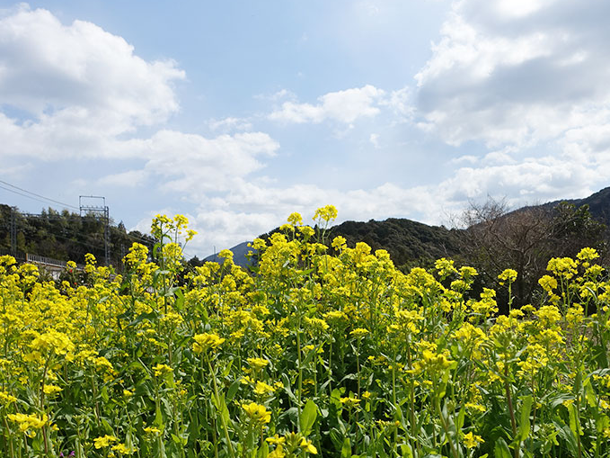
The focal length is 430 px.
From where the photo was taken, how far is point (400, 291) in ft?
10.8

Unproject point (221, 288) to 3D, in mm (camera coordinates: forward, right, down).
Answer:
(4274, -841, 598)

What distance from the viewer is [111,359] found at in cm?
332

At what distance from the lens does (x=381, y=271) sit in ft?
10.7

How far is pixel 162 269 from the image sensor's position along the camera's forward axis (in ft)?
10.2

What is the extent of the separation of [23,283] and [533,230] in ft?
50.9

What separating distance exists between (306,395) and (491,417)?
1.14 m

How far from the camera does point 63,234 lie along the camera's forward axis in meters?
65.0

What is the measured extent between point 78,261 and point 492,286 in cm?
6143

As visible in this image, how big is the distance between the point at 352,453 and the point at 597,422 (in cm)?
130

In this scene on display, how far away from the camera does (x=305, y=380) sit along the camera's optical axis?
2.84m

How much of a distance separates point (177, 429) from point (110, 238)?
225 ft

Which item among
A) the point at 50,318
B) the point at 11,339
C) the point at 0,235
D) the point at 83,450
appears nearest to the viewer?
the point at 83,450

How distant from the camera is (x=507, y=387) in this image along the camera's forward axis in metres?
1.69

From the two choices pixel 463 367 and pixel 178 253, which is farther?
pixel 178 253

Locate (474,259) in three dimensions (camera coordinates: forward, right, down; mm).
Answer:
(15475, 6084, 1104)

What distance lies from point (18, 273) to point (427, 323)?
5079mm

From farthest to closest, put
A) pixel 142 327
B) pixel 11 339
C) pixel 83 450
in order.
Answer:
pixel 142 327 > pixel 11 339 > pixel 83 450

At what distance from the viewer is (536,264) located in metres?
14.1

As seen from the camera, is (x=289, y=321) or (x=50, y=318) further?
(x=50, y=318)

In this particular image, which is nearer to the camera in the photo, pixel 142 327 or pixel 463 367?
pixel 463 367

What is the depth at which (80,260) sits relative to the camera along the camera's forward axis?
202 ft

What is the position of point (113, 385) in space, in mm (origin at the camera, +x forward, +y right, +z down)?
(3382, -1532, 1253)
